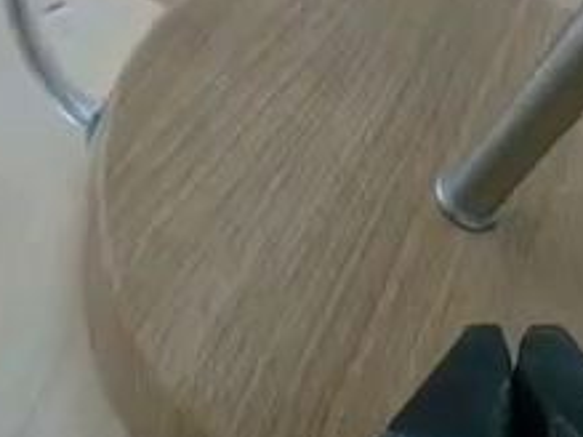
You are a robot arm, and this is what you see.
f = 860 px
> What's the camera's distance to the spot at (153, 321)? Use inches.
approximately 5.5 in
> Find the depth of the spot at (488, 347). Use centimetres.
approximately 9.3 cm
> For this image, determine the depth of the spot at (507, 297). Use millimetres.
approximately 154 mm
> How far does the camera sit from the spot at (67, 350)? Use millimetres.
approximately 172 mm
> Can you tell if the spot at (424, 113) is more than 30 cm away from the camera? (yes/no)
no
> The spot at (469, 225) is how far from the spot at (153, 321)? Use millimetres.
approximately 59 mm
